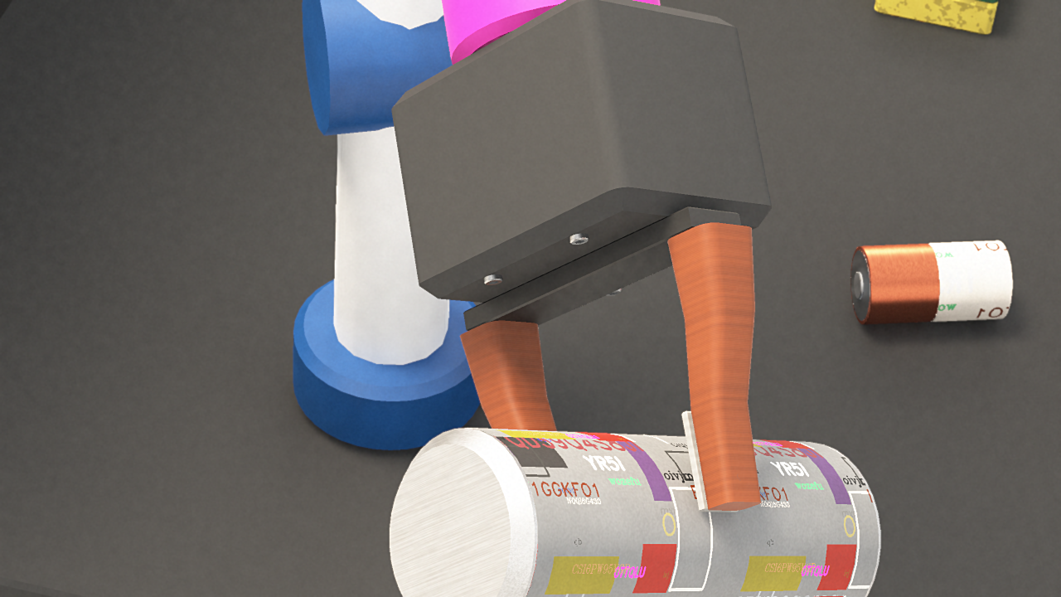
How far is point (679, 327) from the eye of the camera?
110.6cm

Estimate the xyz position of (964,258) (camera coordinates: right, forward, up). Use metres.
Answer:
(0.181, 1.101, 0.017)

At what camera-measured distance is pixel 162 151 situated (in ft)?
3.831

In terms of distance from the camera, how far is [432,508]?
64.3 centimetres

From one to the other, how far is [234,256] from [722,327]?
0.492m

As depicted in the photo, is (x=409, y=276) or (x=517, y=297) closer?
(x=517, y=297)

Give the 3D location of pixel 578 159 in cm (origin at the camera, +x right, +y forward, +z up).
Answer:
(1.2, 66.8, 3.5)

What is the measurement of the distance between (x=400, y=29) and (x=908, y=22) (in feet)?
1.390

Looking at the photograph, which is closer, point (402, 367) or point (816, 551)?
point (816, 551)

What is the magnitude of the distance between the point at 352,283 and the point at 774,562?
1.183ft

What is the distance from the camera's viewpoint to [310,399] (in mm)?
1038

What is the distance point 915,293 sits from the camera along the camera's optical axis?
3.592 feet

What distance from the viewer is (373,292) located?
1.003m

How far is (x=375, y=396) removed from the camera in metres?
1.018

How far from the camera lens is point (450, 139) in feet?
2.314

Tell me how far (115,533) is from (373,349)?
121mm

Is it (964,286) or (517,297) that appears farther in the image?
(964,286)
